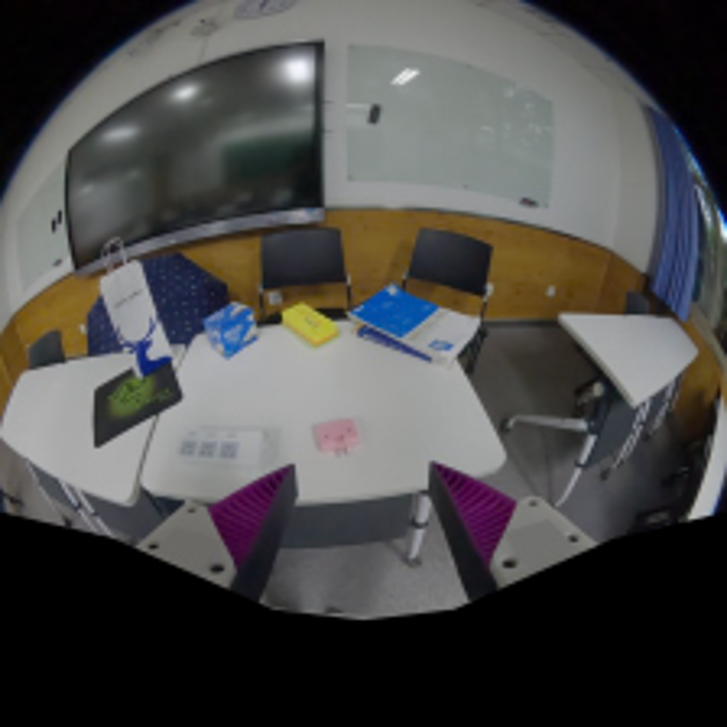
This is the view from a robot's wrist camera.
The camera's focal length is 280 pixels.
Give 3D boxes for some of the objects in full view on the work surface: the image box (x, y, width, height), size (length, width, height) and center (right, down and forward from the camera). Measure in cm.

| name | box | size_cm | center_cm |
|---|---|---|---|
| pink case | [315, 419, 45, 32] | [7.6, 5.9, 2.5] | [-5.0, 13.5, 52.0] |

